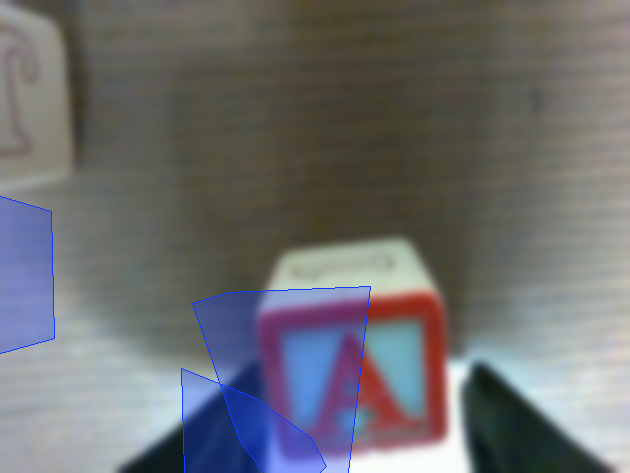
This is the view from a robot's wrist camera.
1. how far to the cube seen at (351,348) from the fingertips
1.1 inches
